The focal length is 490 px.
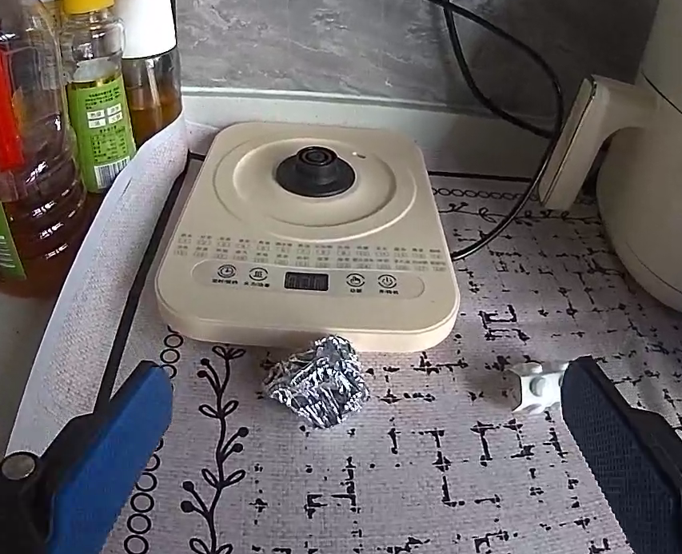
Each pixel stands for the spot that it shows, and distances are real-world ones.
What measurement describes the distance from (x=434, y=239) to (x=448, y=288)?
0.04 metres

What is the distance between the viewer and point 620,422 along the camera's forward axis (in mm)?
82

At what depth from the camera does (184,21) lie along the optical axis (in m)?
0.36

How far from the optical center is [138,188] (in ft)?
1.07

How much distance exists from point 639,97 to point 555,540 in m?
0.29

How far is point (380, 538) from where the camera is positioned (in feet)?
0.64

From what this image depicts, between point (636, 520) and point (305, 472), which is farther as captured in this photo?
point (305, 472)

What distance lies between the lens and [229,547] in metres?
0.19

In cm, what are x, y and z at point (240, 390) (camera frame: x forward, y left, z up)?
(24.9, 5.2, -6.0)

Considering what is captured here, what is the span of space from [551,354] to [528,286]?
60 mm

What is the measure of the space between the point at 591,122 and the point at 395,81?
17.4cm

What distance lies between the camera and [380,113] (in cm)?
40.6

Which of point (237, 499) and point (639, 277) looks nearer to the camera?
point (237, 499)

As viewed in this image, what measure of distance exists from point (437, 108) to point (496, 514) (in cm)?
33.4

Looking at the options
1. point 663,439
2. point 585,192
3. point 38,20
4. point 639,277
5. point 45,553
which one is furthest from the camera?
point 585,192

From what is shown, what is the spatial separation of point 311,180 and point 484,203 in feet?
0.50

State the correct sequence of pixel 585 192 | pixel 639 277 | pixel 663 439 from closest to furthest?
pixel 663 439 < pixel 639 277 < pixel 585 192

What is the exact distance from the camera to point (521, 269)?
0.34 m

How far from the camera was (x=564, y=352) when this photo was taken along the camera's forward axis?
0.28 m

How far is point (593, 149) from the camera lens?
1.044 ft

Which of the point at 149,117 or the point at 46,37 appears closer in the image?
the point at 46,37

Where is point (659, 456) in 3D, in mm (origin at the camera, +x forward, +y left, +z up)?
(70, -56, -34)

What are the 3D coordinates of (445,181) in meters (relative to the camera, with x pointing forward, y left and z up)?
(0.414, -0.091, 0.082)
